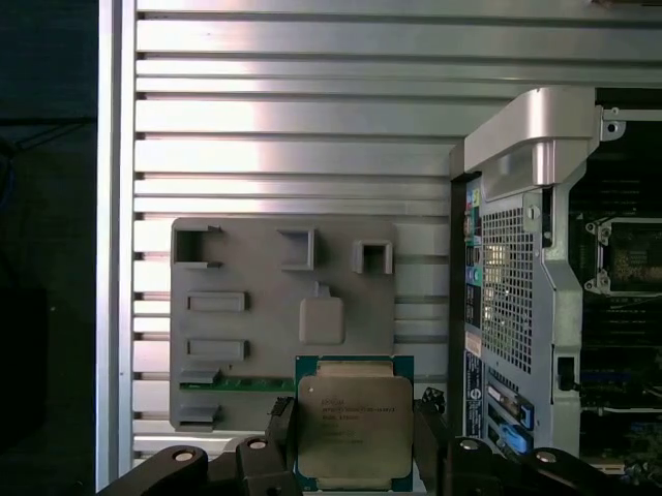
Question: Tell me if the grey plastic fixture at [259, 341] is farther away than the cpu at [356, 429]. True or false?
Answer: true

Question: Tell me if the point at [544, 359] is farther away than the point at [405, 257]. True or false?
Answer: false

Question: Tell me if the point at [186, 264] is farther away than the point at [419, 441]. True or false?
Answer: true

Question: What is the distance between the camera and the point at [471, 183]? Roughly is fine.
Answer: 37 centimeters

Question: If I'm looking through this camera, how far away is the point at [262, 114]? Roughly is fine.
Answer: 41 centimeters

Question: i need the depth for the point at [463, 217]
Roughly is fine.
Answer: 39 centimeters

